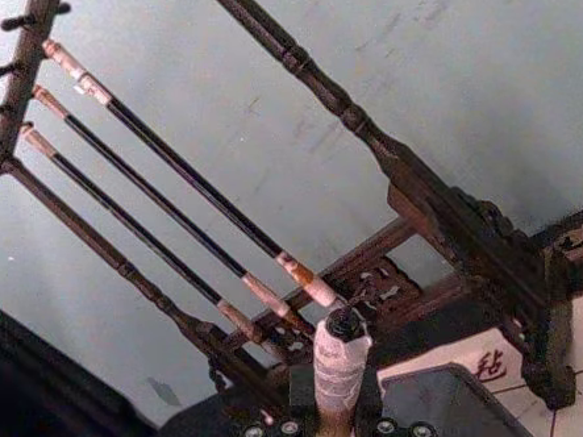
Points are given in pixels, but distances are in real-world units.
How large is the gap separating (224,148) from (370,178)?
137 mm

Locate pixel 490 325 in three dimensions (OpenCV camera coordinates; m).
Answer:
(0.131, 0.071, 0.335)

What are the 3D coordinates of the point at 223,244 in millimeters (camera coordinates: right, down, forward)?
(-72, 27, 553)

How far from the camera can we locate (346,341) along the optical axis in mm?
125

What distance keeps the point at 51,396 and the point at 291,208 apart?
0.740 meters

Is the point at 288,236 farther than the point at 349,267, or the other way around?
the point at 288,236

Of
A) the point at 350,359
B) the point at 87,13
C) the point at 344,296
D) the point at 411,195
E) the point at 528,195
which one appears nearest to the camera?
the point at 350,359

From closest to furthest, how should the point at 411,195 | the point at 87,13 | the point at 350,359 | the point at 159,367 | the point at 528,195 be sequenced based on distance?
the point at 350,359
the point at 411,195
the point at 528,195
the point at 87,13
the point at 159,367

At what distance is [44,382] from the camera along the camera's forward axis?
38.19 inches

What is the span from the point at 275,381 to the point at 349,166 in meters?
0.184

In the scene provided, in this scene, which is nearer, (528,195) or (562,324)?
(562,324)

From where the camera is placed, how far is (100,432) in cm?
97.3

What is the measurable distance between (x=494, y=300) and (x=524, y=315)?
23 millimetres

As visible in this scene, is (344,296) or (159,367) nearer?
(344,296)

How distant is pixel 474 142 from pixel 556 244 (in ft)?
0.288

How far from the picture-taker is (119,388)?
3.212ft

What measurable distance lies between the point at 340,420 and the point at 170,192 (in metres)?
0.424

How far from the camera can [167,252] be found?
372mm

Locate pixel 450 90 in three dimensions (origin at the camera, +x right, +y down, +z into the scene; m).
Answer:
(0.107, -0.086, 0.343)

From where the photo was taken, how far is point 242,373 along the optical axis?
1.403 ft

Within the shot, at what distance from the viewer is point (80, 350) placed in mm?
940

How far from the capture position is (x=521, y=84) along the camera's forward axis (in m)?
0.320

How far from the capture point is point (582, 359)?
0.251 metres
